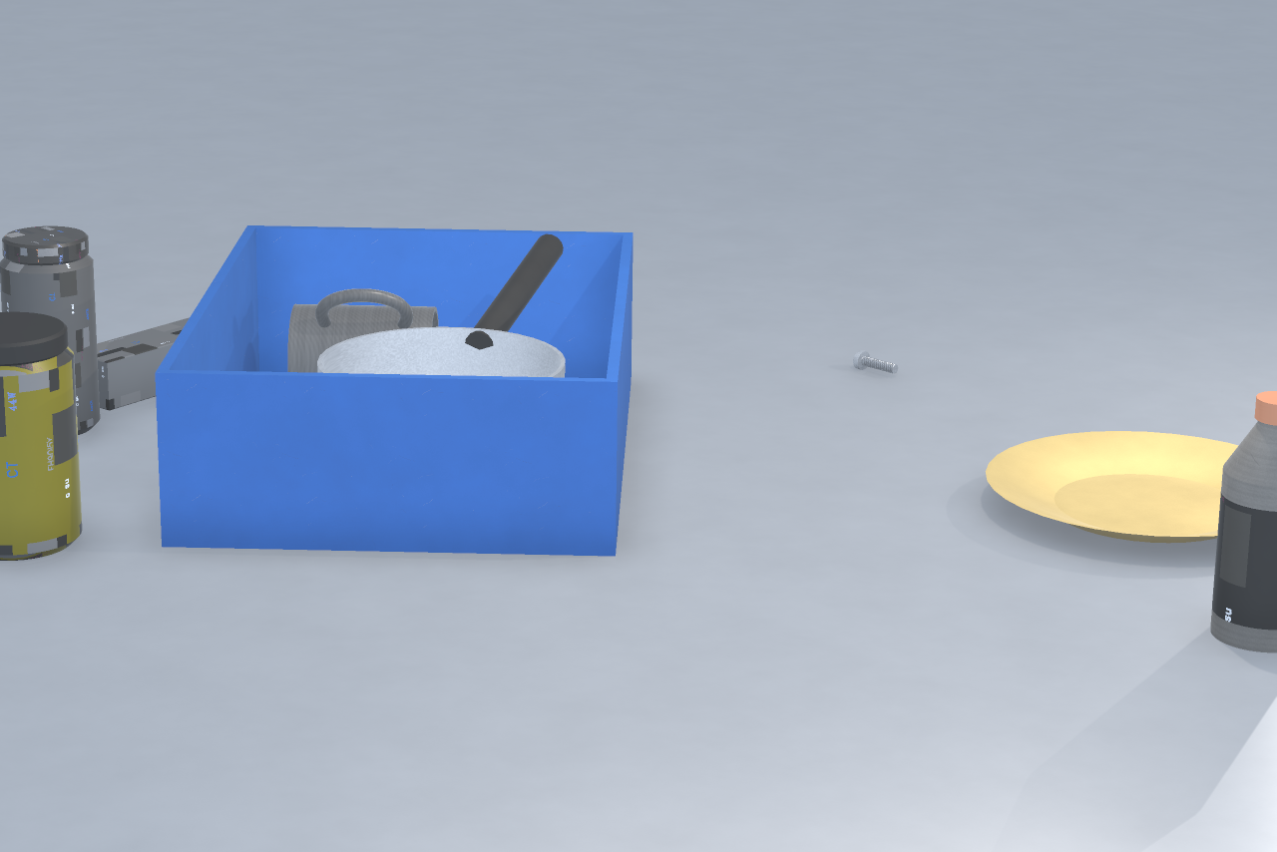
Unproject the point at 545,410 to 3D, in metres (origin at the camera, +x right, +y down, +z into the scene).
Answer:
(-0.061, -0.010, 1.911)

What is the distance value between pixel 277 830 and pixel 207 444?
0.442m

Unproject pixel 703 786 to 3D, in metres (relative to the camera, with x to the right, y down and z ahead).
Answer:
(0.035, 0.196, 1.599)

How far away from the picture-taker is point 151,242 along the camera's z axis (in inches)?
107.04

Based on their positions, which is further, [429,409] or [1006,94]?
[1006,94]

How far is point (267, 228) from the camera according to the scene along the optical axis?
2.283m

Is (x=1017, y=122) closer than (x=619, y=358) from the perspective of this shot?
No

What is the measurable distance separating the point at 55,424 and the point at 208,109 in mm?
1446

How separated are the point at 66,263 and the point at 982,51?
1823 millimetres

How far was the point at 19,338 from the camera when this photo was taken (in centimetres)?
188.4

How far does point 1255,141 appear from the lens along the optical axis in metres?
3.211

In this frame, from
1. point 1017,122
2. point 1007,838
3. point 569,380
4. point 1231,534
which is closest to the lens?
point 1007,838

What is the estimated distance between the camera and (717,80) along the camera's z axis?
349.9 centimetres

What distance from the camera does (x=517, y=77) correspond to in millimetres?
3500

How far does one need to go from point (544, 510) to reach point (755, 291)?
27.29 inches

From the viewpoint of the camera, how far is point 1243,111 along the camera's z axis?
3.366 meters

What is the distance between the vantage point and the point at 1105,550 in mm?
1964
